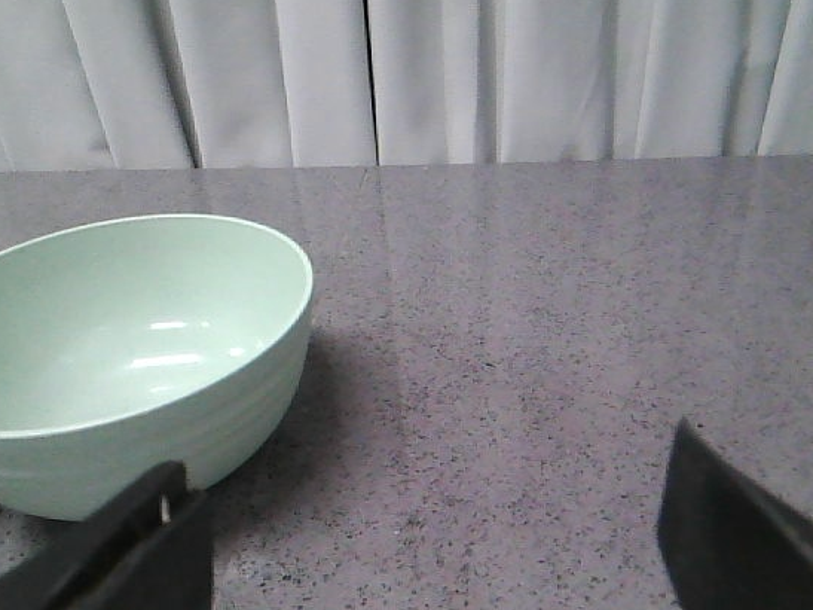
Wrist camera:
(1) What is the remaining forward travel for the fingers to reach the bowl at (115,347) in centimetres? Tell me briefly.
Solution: Something like 30.9 cm.
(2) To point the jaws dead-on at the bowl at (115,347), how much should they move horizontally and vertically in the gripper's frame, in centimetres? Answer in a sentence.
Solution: It's 18.7 cm left and 10.8 cm down in the gripper's frame.
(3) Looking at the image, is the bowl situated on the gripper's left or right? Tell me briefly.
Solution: Easy: left.
